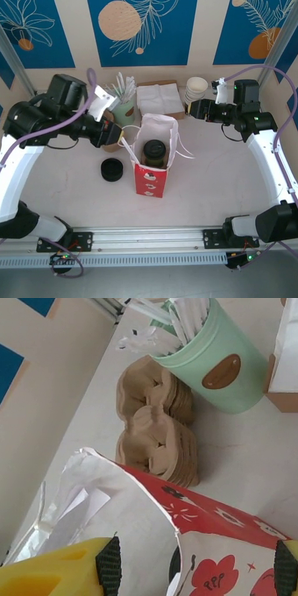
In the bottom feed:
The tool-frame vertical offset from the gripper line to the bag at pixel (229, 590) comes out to 10.0 centimeters down.
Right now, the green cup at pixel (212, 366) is 34.7 centimeters from the gripper tips.
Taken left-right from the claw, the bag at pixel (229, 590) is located 2.0 centimeters to the right.
